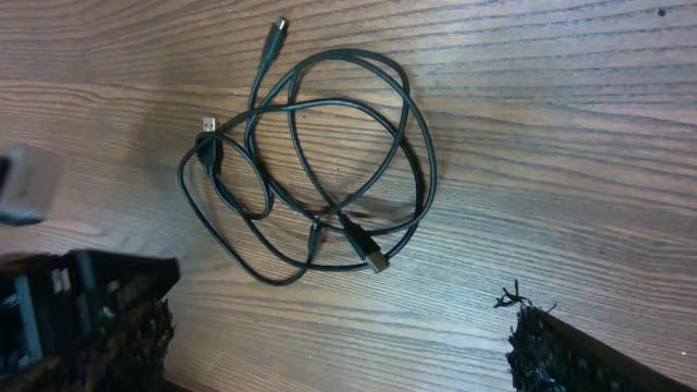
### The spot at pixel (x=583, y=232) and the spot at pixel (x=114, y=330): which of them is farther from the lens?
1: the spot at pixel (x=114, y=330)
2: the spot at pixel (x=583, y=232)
2

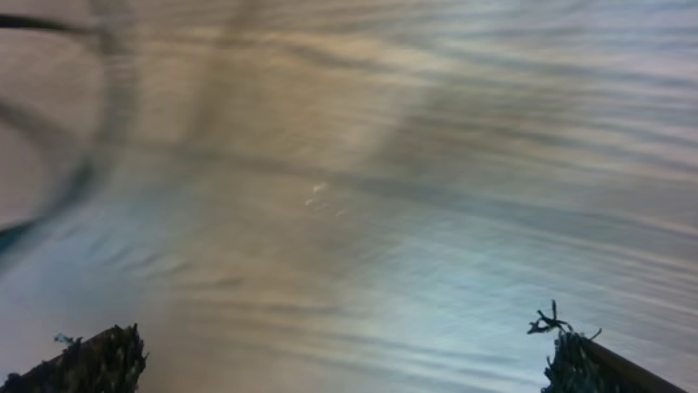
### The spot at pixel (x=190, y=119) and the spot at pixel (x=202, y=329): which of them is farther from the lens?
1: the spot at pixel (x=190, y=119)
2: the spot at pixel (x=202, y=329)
2

